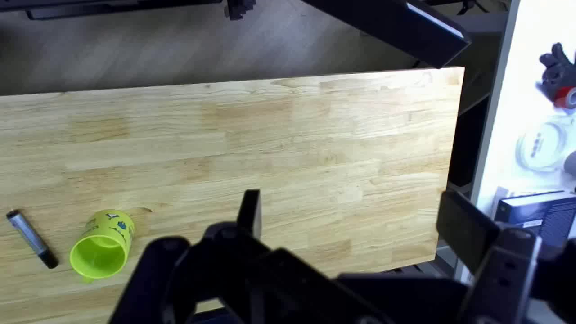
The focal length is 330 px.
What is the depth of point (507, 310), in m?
0.073
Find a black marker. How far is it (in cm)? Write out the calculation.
Pixel: (15, 216)
Endpoints: (10, 211), (55, 266)
Size in pixels = sqrt((55 - 10)**2 + (266 - 211)**2) = 71 px
Actual size ~ 12.9 cm
Depth = focal length * actual size / size in pixels = 330 * 12.9 / 71 = 60.0 cm
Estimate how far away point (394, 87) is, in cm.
70.8
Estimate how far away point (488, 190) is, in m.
0.899
